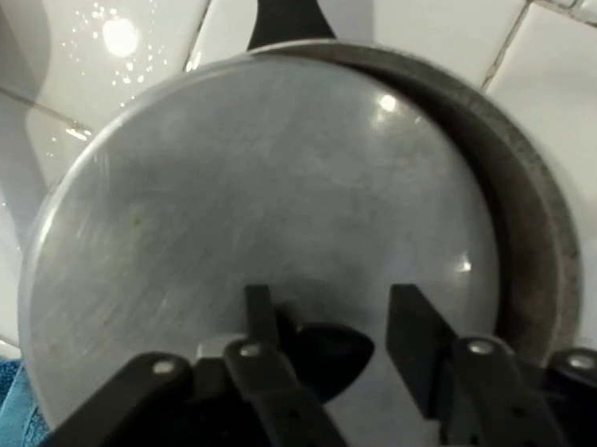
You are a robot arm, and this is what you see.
1. How far is the spot at column 555, row 443 away from the metal lid near column 232, row 193? I need it in millimeters.
102 millimeters
2. Give the depth of the spot at column 420, row 272 relative to the camera. I need it in millimeters.
176 millimeters
3. how far apart the spot at column 40, row 193 and the spot at column 429, row 286
I need it in millimeters.
175 millimeters
4. Can you measure the spot at column 420, row 272 to the spot at column 240, row 83? I need it in millimeters.
76 millimeters
